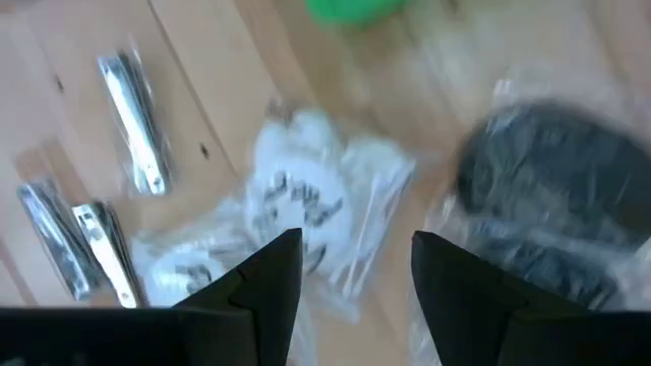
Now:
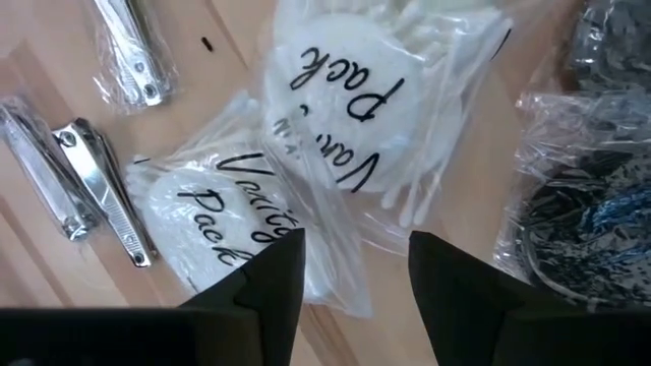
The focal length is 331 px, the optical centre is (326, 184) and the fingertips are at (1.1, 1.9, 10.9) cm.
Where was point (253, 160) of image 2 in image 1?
[235, 246]
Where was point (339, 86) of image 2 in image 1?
[299, 201]
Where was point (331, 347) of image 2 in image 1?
out of view
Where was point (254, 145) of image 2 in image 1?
[237, 236]
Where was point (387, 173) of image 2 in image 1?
[332, 260]
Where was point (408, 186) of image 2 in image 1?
[348, 268]
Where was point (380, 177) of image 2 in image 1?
[328, 262]
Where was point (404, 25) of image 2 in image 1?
[343, 166]
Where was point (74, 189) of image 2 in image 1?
[82, 255]
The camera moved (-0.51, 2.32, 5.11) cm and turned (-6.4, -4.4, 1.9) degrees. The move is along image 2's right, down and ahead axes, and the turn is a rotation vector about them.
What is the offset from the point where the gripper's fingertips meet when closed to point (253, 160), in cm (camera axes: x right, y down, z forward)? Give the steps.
Same point in image 1: (235, 246)
Lens distortion: small
Corrected for the turn = (235, 246) rotated by (6.4, 4.4, -1.9) degrees = (264, 210)
Parallax in y = 210 - 160 = 50 px
Pixels from centre = 210 - 184 = 26 px
Depth = (focal length × move down - pixels from centre × move ahead) / parallax = (331 × 2.32 - 26 × 5.11) / 50 = (767.92 - 132.86) / 50 = 635.06 / 50 = 12.7 cm
Right of the camera = (x - centre x) × depth / focal length = (253 - 326) × 12.7 / 331 = -2.8 cm
Down from the camera = (y - centre y) × depth / focal length = (160 - 184) × 12.7 / 331 = -0.9 cm
Offset = (right, down, depth) - fingertips = (-2.8, -0.9, 12.7) - (1.1, 1.9, 10.9) = (-3.9, -2.8, 1.8) cm
Between the fingers? no
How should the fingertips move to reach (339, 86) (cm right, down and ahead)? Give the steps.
Same point in image 1: (299, 201)
Lens distortion: small
Corrected for the turn = (299, 201) rotated by (6.4, 4.4, -1.9) degrees = (324, 164)
Parallax in y = 164 - 86 = 78 px
Pixels from centre = 164 - 184 = -20 px
Depth = (focal length × move down - pixels from centre × move ahead) / parallax = (331 × 2.32 - (-20) × 5.11) / 78 = (767.92 - (-102.2)) / 78 = 870.12 / 78 = 11.2 cm
Right of the camera = (x - centre x) × depth / focal length = (339 - 326) × 11.2 / 331 = 0.4 cm
Down from the camera = (y - centre y) × depth / focal length = (86 - 184) × 11.2 / 331 = -3.3 cm
Offset = (right, down, depth) - fingertips = (0.4, -3.3, 11.2) - (1.1, 1.9, 10.9) = (-0.7, -5.2, 0.3) cm
Between the fingers? no
